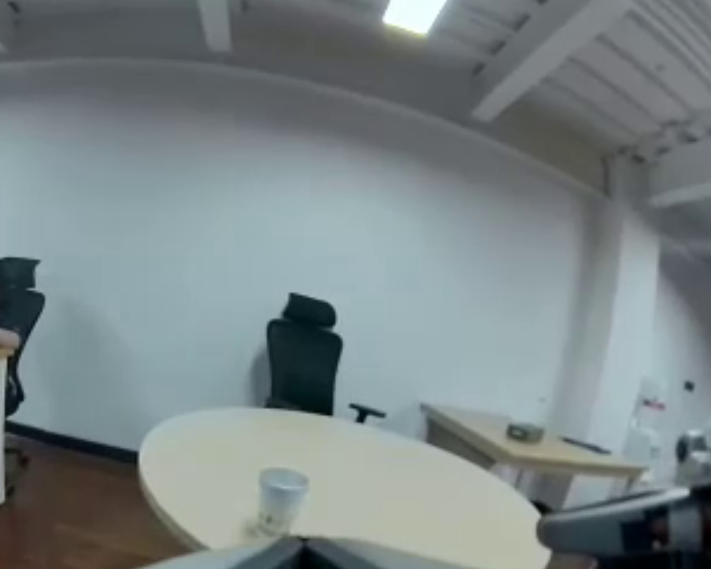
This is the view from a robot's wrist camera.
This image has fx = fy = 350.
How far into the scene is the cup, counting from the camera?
Approx. 0.41 meters
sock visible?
No
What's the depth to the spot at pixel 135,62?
Approx. 1.73 meters
